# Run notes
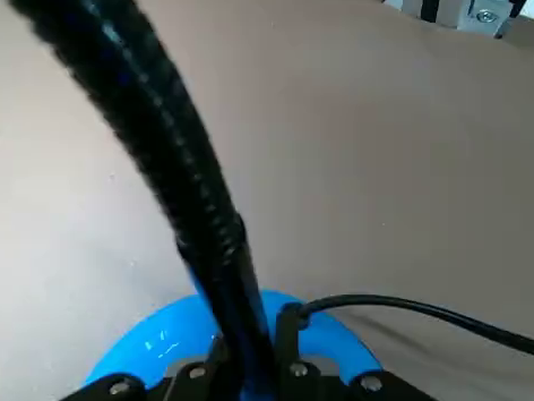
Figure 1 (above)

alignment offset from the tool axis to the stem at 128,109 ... 1 cm to the left; 7 cm up
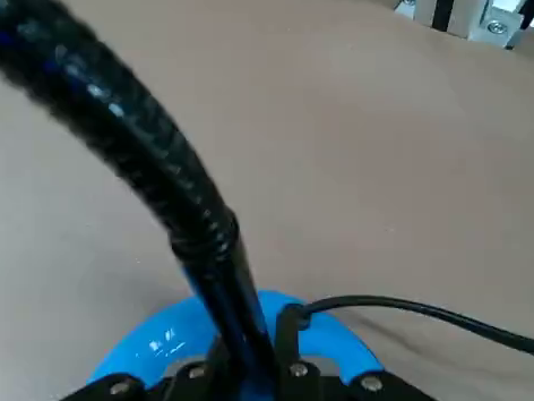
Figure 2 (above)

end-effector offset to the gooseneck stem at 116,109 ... 1 cm to the left; 7 cm up; 10 cm back
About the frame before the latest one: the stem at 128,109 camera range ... 5 cm
